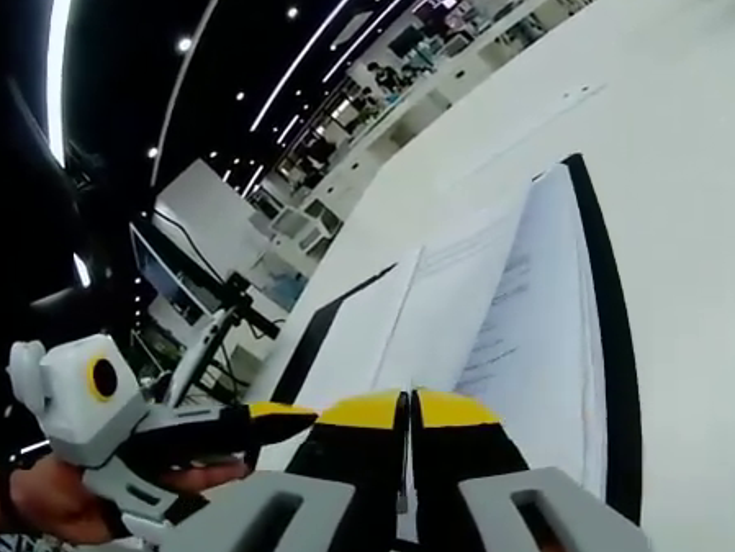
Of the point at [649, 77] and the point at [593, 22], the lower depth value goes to the point at [649, 77].
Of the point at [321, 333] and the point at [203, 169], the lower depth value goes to the point at [321, 333].
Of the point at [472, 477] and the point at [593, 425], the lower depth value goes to the point at [472, 477].
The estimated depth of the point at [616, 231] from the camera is 18 cm.
